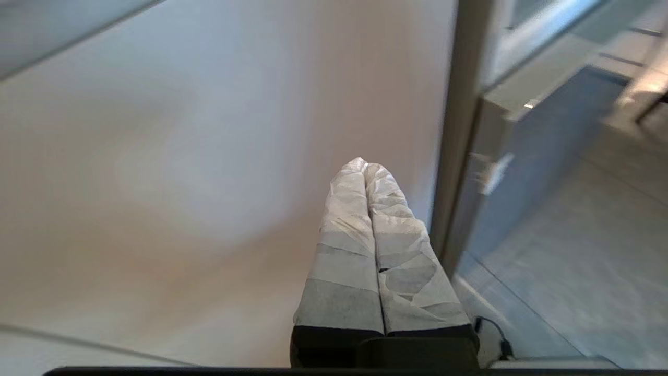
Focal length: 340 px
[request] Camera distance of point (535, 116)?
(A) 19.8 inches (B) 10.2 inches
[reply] A
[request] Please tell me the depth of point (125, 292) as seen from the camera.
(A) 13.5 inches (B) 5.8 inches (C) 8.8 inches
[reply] A
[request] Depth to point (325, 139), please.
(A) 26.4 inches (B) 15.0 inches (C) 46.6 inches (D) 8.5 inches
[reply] B
